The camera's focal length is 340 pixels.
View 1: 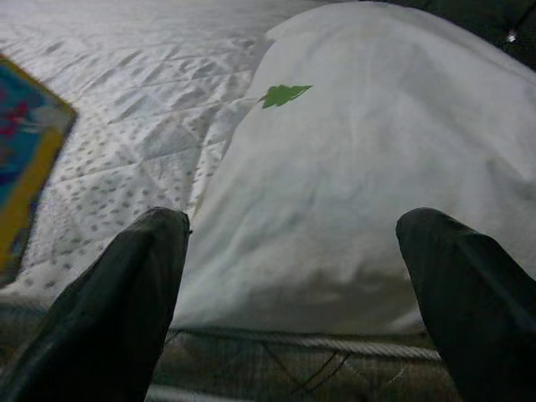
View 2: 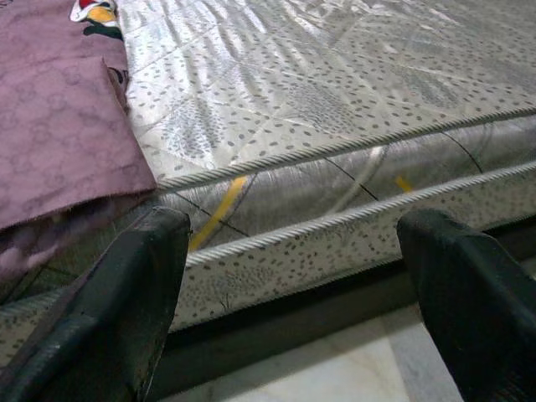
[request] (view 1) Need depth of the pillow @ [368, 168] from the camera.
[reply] 9.3 inches
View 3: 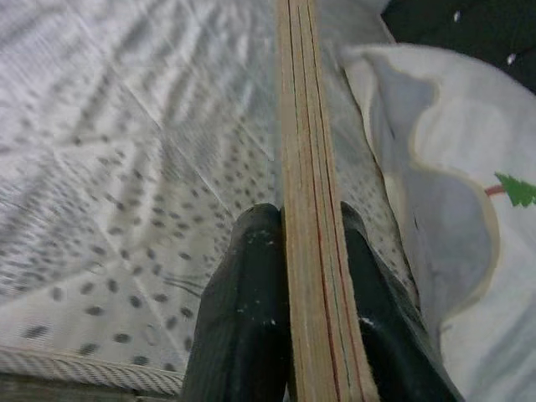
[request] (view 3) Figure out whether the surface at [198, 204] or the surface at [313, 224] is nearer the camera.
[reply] The surface at [313, 224]
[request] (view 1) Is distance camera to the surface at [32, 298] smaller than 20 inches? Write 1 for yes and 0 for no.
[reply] 1
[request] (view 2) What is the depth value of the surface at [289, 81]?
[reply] 16.9 inches
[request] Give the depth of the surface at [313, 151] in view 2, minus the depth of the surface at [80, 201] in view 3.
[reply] 4.0 inches
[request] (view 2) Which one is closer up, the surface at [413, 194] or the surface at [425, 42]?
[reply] The surface at [413, 194]
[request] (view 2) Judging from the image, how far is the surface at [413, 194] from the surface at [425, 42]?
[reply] 11.8 inches
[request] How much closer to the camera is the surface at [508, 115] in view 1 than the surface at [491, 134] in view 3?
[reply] 4.9 inches
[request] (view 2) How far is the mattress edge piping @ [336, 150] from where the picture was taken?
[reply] 13.4 inches
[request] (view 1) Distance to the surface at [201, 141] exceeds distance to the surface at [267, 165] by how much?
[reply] 9.1 inches
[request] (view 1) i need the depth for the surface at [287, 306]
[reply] 9.4 inches
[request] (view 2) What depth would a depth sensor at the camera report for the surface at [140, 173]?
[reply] 10.5 inches
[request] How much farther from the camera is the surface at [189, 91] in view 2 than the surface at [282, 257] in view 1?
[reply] 6.7 inches
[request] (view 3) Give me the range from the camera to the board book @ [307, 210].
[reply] 2.7 inches
